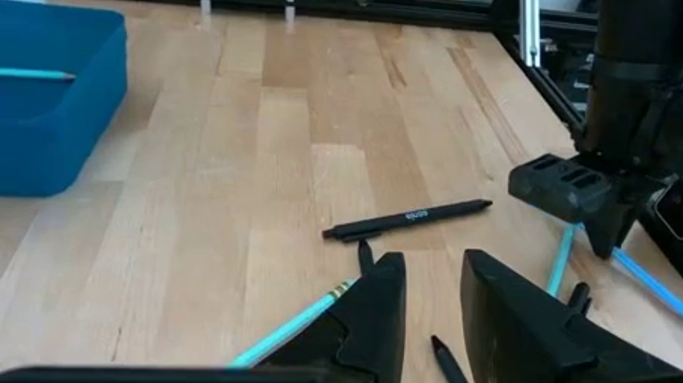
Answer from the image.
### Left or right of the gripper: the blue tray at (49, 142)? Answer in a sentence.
To grasp the blue tray at (49, 142), the jaws have to slide left.

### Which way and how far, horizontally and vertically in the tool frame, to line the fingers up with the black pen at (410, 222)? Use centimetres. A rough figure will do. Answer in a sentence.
In the gripper's frame, pointing the fingers straight at the black pen at (410, 222) calls for a shift of 1 cm right and 9 cm down.

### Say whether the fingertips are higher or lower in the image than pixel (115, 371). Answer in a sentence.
In the image, the fingertips appear higher than pixel (115, 371).

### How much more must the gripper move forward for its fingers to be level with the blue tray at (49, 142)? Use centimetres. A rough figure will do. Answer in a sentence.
The approach-axis offset between the TCP and the blue tray at (49, 142) is 21 cm.

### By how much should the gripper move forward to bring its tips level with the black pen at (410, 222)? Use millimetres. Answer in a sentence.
Along where the gripper points, the separation between its tips and the black pen at (410, 222) is 244 mm.

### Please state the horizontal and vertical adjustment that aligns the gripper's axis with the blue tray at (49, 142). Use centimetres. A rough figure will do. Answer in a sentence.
The alignment correction needed for the blue tray at (49, 142) in the gripper's own frame is 23 cm left and 2 cm down.

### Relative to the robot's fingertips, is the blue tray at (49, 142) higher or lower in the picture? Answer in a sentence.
The blue tray at (49, 142) is higher in the picture.

